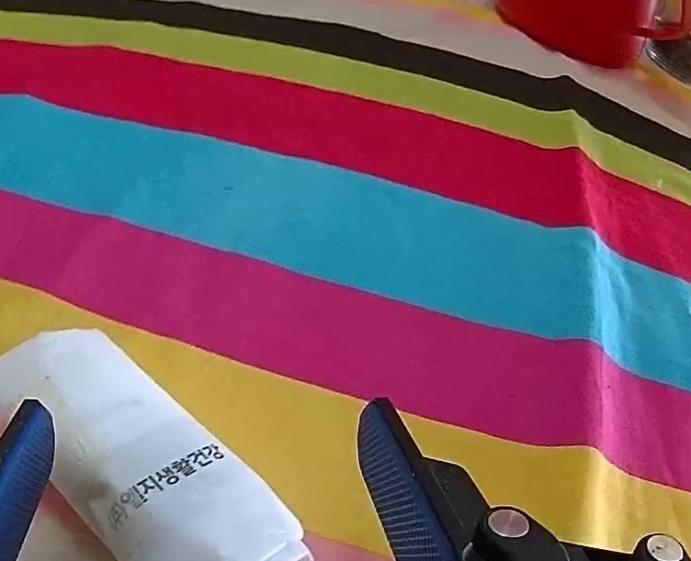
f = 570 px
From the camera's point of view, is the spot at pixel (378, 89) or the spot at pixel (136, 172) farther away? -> spot at pixel (378, 89)
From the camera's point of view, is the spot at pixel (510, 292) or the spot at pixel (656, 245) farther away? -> spot at pixel (656, 245)
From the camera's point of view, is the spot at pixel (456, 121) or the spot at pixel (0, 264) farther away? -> spot at pixel (456, 121)
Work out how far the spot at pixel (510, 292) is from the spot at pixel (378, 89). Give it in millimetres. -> 145
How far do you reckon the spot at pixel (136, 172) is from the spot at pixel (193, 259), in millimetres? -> 58
